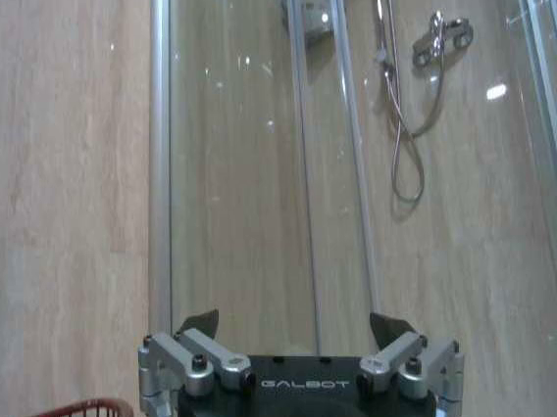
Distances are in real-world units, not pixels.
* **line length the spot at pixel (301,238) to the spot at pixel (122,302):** 39.6 cm
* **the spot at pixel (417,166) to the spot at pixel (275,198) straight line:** 86.9 cm
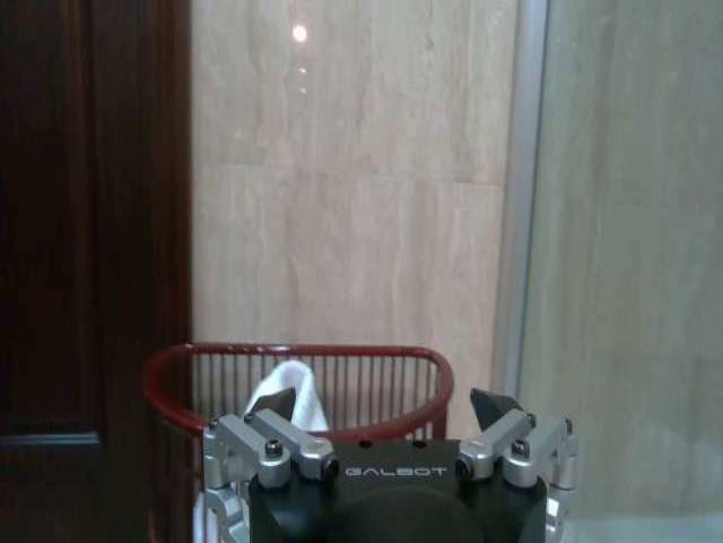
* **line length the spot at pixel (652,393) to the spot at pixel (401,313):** 49.4 cm
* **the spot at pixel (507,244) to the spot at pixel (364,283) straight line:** 24.1 cm
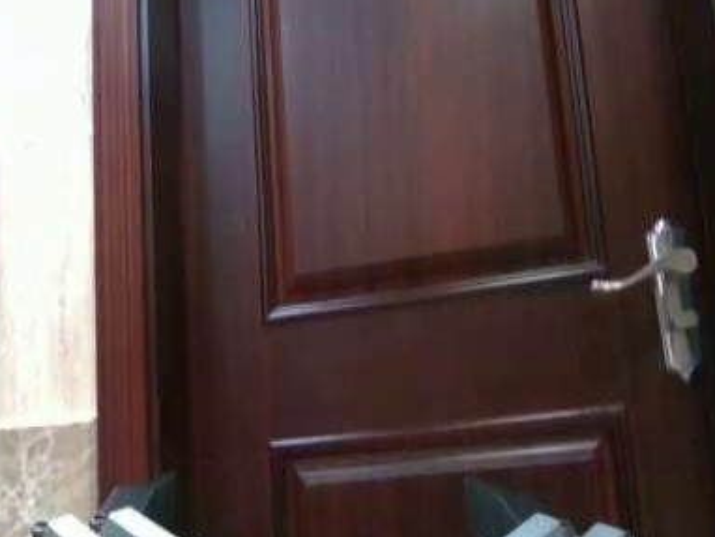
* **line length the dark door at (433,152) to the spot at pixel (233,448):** 42.6 cm
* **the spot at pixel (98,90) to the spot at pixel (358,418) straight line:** 51.1 cm
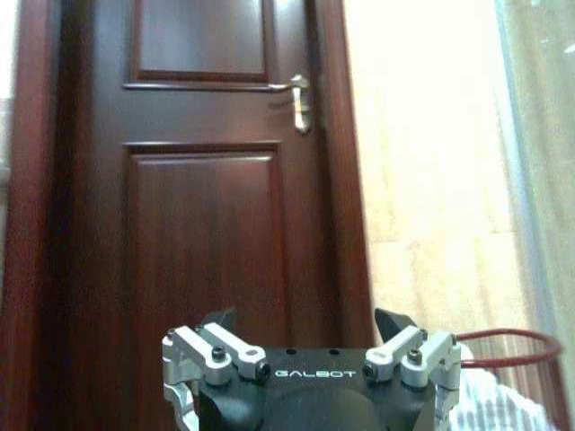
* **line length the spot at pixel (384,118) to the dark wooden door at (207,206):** 56.6 cm
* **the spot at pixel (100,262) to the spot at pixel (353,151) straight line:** 73.4 cm
